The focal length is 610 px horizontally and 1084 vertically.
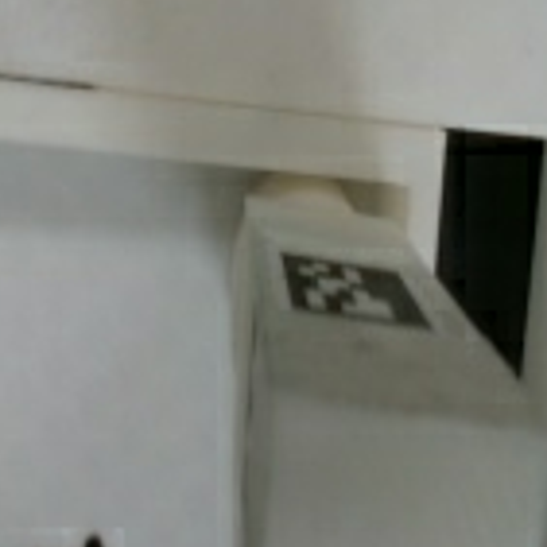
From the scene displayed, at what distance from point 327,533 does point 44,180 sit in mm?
104

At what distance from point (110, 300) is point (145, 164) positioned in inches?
0.82

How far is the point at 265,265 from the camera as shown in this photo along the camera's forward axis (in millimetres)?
82

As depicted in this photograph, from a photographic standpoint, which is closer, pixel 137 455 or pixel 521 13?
pixel 521 13

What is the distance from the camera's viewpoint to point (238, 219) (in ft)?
0.49

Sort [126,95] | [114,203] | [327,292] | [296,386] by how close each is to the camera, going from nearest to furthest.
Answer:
[296,386], [327,292], [126,95], [114,203]

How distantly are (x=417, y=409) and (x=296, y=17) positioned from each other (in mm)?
67

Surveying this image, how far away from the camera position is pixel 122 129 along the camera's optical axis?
120mm

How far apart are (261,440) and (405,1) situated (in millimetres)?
74

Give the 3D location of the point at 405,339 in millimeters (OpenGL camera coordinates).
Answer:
(17, -5, -79)

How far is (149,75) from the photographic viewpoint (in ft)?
0.39

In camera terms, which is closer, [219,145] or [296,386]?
[296,386]

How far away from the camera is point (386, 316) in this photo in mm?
85

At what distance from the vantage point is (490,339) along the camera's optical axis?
16.3cm

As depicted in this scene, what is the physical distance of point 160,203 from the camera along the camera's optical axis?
0.15 m

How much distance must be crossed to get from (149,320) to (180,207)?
1.8 cm

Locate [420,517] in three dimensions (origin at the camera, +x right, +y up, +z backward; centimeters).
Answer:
(1.6, -1.5, -6.4)

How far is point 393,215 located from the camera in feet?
0.42

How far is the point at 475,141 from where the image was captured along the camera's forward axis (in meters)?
0.16

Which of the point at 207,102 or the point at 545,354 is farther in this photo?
the point at 545,354

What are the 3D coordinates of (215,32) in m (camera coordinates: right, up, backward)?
(-0.011, 0.026, -0.119)

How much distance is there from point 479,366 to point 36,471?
0.12m

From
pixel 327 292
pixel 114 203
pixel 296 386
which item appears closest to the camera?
pixel 296 386
